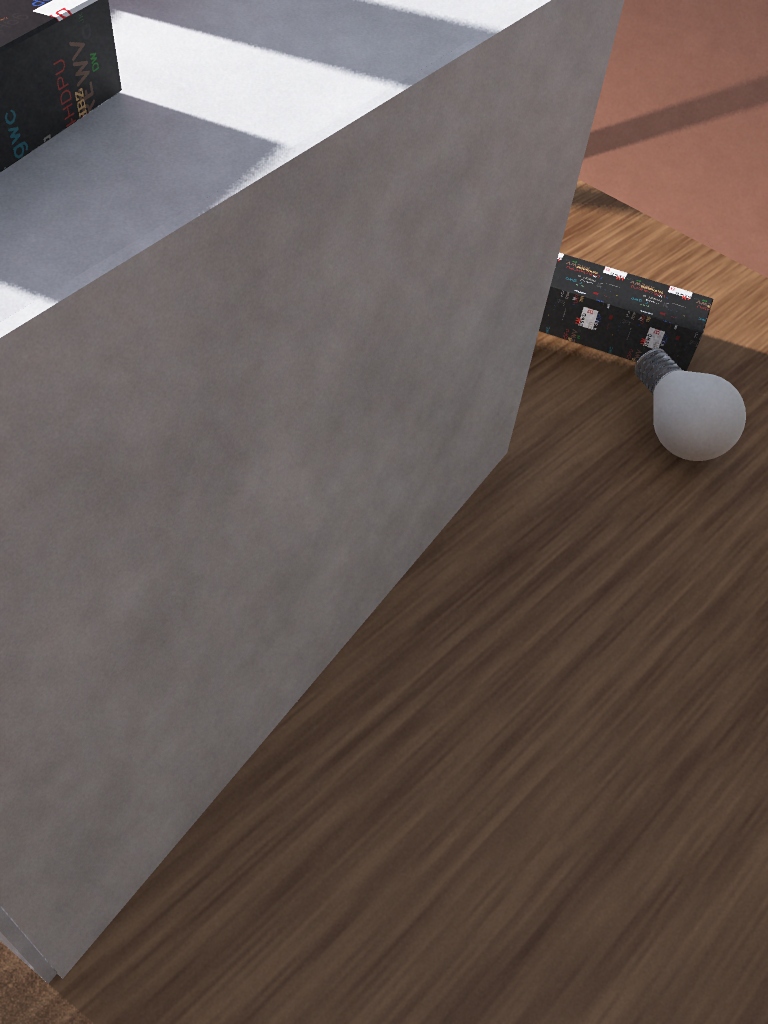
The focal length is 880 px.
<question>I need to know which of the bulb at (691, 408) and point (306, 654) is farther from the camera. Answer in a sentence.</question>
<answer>The bulb at (691, 408) is the more distant one.</answer>
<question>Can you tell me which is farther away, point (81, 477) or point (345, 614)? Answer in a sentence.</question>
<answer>Point (345, 614) is more distant.</answer>
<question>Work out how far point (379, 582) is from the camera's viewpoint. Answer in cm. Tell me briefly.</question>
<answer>Maybe 49.3 centimetres.</answer>
